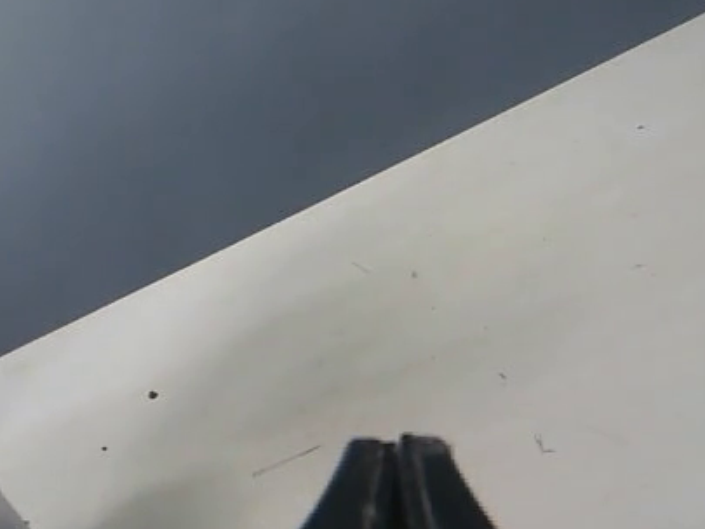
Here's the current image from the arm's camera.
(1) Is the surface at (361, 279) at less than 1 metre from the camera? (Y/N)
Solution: Y
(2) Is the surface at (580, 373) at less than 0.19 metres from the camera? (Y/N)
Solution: N
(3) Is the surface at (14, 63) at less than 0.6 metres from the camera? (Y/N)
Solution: N
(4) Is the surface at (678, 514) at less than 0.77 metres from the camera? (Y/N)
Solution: Y
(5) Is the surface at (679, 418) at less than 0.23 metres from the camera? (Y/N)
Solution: N
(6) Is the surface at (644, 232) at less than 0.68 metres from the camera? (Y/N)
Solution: Y
